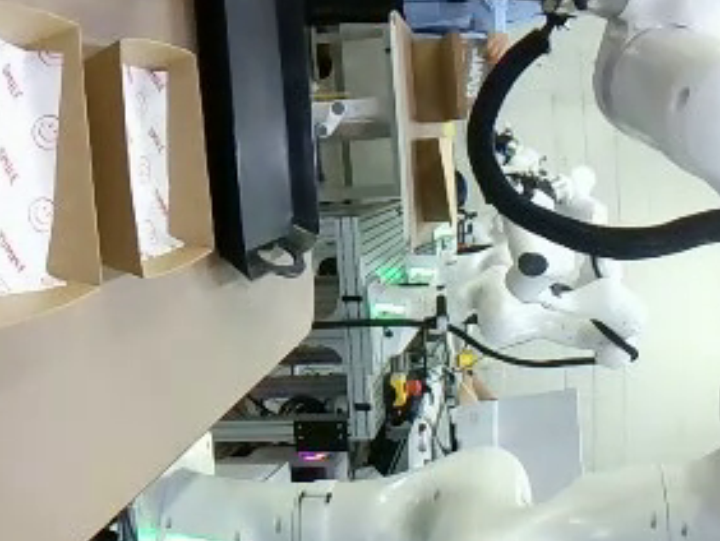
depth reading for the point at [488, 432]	9.0 feet.
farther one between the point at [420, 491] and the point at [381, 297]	The point at [381, 297].
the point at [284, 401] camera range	8.5 feet.
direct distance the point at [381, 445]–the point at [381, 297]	1.5 feet.
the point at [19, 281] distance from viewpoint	1.5 feet.
